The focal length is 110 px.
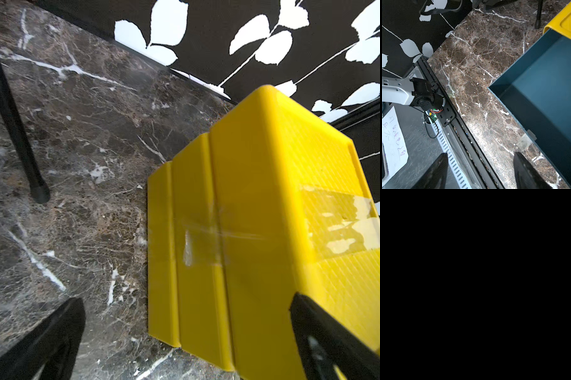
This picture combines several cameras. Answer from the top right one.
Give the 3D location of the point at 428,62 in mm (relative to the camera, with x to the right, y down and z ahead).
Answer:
(-253, -154, 565)

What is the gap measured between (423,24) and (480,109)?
0.464 metres

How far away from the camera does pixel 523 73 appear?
0.205 metres

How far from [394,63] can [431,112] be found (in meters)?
0.324

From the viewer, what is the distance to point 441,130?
16.80 inches

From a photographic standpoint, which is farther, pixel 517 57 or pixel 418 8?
pixel 418 8

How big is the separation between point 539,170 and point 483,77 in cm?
32.7

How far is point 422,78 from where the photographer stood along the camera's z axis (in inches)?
21.52

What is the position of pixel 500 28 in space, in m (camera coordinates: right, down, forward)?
(0.103, -0.258, 0.448)

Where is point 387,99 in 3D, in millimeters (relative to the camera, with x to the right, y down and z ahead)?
(-237, 13, 287)

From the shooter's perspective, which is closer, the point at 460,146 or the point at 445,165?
the point at 445,165

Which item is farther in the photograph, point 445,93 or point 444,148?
point 445,93

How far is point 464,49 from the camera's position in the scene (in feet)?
1.624

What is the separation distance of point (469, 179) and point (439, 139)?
17.3cm

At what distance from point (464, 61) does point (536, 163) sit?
426 mm

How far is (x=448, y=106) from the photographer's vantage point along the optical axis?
438mm

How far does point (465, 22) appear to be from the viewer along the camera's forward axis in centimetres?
53.9

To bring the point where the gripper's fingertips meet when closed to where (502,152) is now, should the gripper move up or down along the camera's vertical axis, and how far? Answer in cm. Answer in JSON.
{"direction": "down", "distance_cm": 11.6}

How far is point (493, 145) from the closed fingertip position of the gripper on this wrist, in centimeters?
27.4

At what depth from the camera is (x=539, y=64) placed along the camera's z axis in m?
0.197

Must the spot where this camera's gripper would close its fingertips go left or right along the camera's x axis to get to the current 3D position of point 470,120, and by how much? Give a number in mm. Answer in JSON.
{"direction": "left", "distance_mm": 24}

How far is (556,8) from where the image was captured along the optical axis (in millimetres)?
377

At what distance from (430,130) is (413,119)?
117 millimetres

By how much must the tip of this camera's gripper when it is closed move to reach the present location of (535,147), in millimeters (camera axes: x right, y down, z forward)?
(166, 90, 203)

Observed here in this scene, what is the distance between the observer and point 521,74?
0.206 meters

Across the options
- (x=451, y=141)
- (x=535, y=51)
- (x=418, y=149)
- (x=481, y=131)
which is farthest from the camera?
(x=418, y=149)

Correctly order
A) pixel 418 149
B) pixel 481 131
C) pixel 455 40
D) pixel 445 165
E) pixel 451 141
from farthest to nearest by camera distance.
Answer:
pixel 455 40
pixel 418 149
pixel 451 141
pixel 481 131
pixel 445 165
